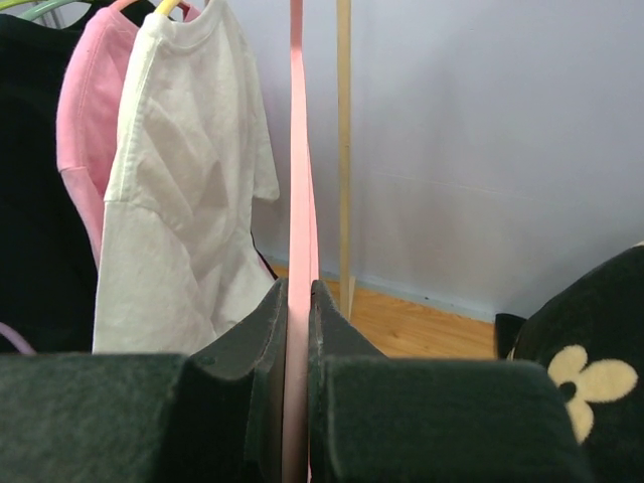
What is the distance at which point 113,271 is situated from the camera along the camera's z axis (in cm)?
27.9

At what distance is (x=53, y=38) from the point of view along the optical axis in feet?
1.176

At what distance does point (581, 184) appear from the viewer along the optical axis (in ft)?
1.781

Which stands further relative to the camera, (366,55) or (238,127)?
(366,55)

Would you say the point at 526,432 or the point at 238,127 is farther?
the point at 238,127

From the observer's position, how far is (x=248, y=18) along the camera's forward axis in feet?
2.032

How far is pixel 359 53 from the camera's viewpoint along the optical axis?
1.877ft

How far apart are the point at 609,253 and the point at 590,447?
0.372 metres

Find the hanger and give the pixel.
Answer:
[299, 151]

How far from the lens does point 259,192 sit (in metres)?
0.673

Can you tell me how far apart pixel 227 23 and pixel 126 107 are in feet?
0.777

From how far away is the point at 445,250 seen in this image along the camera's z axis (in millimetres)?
693

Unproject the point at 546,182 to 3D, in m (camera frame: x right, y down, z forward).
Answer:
(0.329, -0.081, 0.560)

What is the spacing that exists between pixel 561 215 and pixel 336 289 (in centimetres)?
40.9

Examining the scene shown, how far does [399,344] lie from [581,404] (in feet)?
1.100

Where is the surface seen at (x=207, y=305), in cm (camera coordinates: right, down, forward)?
(-12.9, 7.7, 45.2)

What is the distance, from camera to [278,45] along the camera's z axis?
62.3cm

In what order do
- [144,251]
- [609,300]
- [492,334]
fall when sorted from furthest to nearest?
1. [492,334]
2. [609,300]
3. [144,251]
